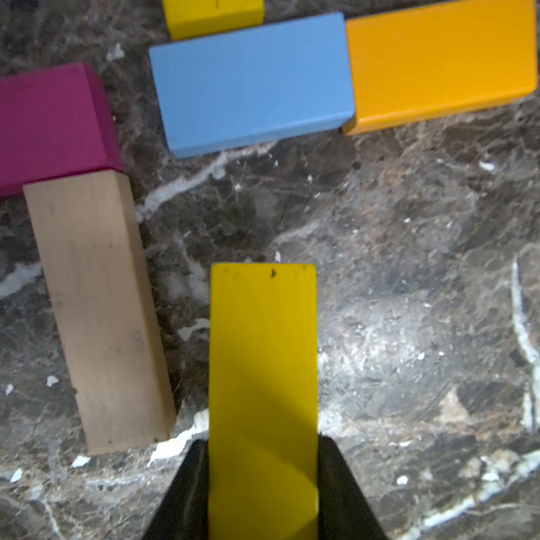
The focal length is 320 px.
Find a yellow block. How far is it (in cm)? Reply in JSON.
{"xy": [262, 446], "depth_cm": 8.3}
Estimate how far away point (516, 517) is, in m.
0.14
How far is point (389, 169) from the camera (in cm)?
11.7
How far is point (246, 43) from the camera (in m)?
0.10
